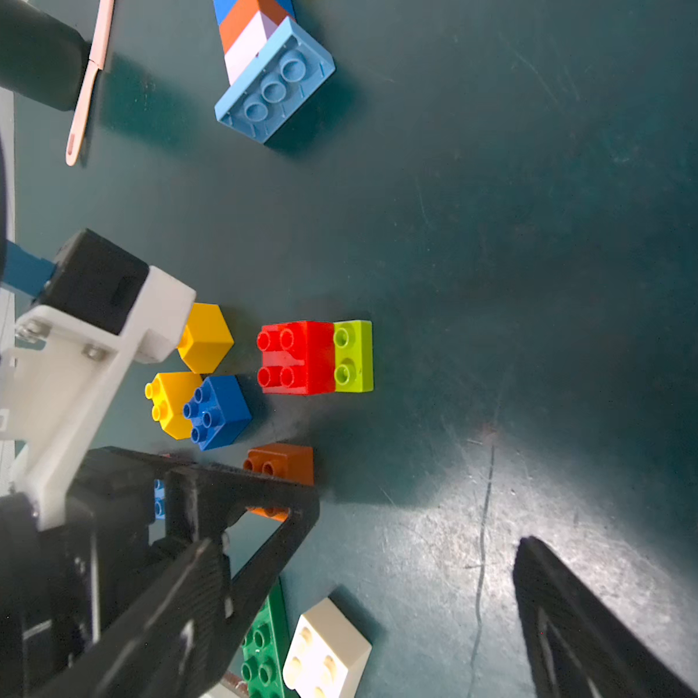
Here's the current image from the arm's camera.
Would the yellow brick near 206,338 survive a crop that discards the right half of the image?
yes
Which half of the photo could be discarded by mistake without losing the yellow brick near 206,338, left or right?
right
